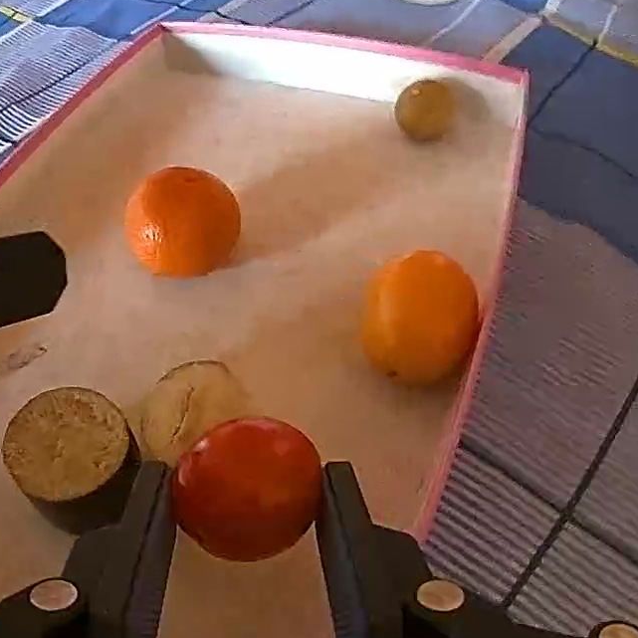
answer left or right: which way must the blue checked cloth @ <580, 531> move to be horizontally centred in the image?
left
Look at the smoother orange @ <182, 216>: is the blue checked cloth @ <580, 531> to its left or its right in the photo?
right
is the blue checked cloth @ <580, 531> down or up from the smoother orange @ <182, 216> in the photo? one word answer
down
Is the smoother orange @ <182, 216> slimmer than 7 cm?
yep
